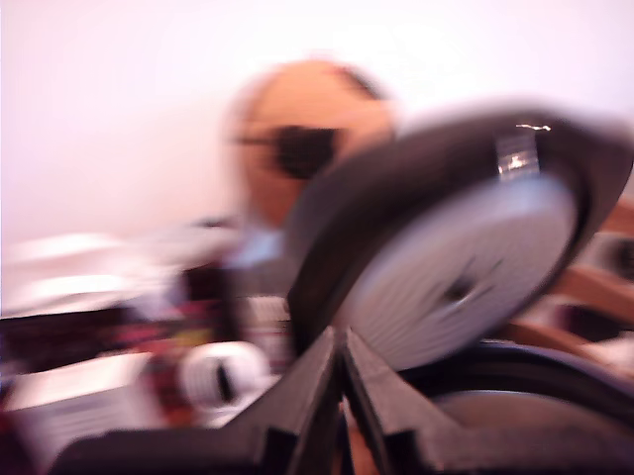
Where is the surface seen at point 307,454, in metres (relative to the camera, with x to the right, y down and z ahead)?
(-0.002, 0.040, 0.081)

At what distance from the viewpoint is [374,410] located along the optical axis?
0.276 ft

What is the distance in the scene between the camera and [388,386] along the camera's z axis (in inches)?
3.68

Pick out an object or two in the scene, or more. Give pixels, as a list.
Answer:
- raised lid (467, 256)

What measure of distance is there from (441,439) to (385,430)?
22 millimetres

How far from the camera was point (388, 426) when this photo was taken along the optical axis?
0.257 feet

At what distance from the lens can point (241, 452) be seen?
0.055 metres

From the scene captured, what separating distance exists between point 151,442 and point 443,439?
37 millimetres

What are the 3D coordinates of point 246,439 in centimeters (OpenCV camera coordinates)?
(-0.9, 2.6, 5.7)

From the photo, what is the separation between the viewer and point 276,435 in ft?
0.205

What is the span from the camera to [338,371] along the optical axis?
0.115m

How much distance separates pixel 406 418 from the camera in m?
0.081

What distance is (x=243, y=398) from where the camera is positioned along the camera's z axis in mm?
516

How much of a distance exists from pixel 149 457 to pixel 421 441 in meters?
0.033
